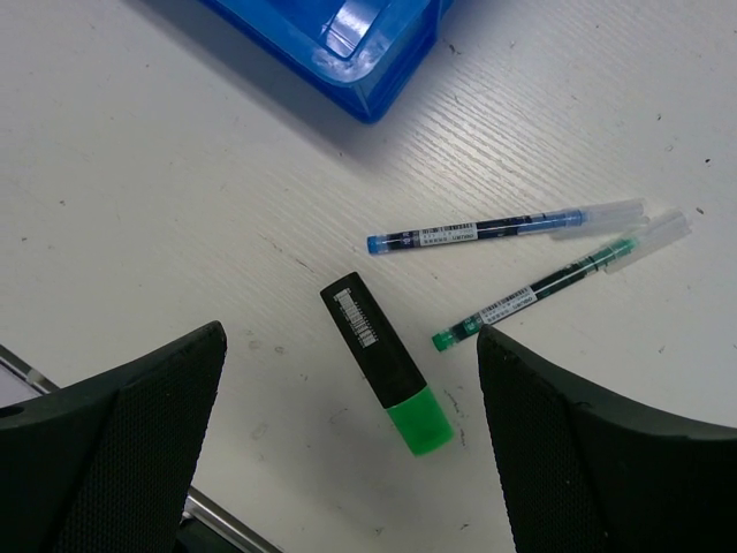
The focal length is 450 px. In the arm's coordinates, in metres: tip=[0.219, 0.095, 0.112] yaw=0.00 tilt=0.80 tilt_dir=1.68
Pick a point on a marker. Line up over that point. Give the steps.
Marker: pixel (638, 242)
Going straight down, the gripper lands at: (377, 298)
Error right in the image: about 0.134 m
Error up in the image: about 0.031 m
Image right, in the arm's axes = (cos(yaw), sin(yaw)) = (cos(0.00), sin(0.00)) = (1.000, 0.000)
Image up, in the arm's axes = (-sin(yaw), cos(yaw)) = (0.000, 1.000)
Move = error right * image right + error up * image up = 0.134 * (1.000, 0.000) + 0.031 * (0.000, 1.000) = (0.134, 0.031) m
Goal = tip + move = (0.219, 0.095) + (0.134, 0.031) = (0.353, 0.126) m
Length of the move = sqrt(0.134^2 + 0.031^2) = 0.138 m
Already lined up (within 0.02 m)? 0.138 >= 0.02, so no
